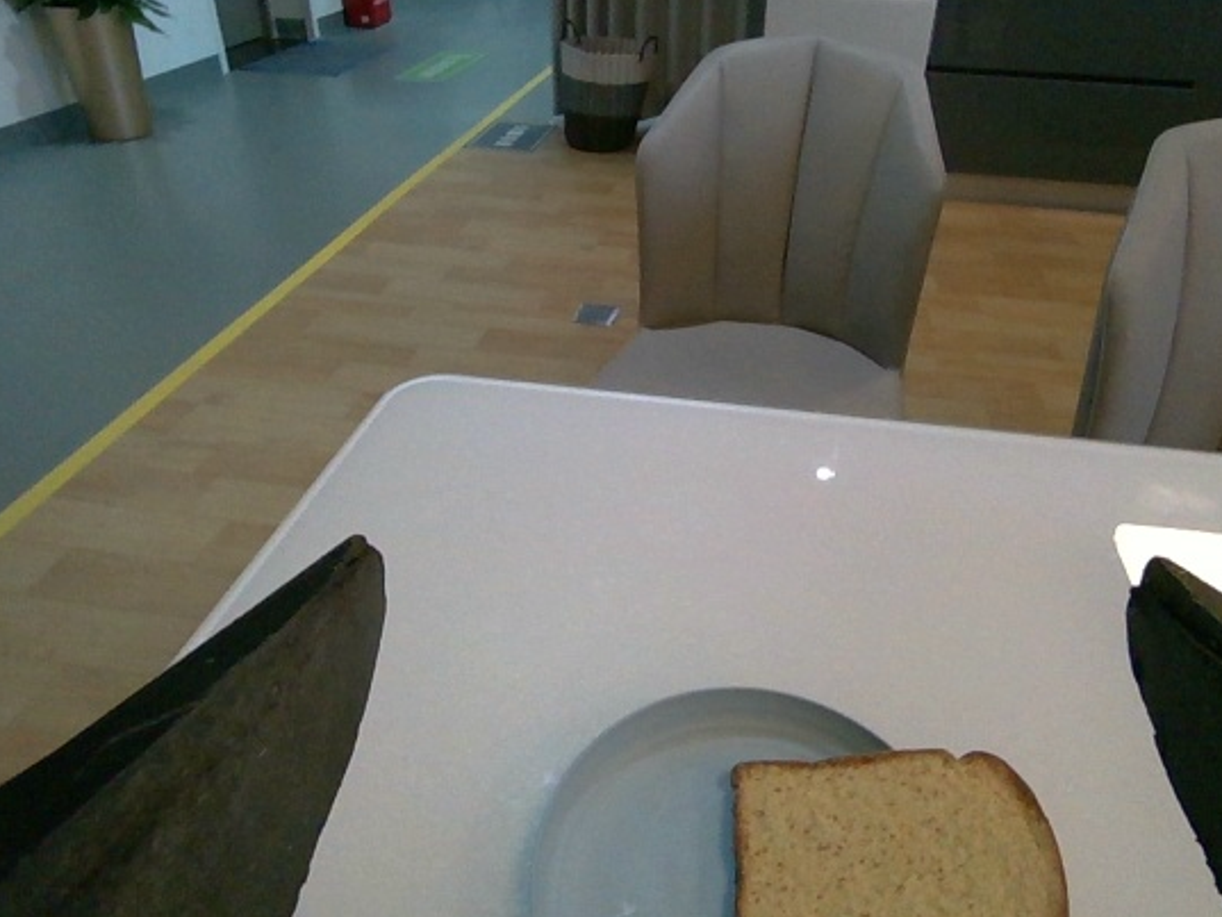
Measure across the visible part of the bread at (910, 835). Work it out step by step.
True size ~ 13.6 cm
Edge pixels: (736, 835), (1052, 835)
Size in the image = 1052 - 736 = 316 px
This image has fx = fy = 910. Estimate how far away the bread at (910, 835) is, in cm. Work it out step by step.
Distance = focal length * true size / size in the image = 910 * 13.6 / 316 = 39.2 cm
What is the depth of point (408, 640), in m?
0.558
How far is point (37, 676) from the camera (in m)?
1.409
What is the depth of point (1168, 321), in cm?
105.0
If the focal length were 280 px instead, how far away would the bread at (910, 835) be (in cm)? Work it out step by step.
Distance = focal length * true size / size in the image = 280 * 13.6 / 316 = 12.1 cm
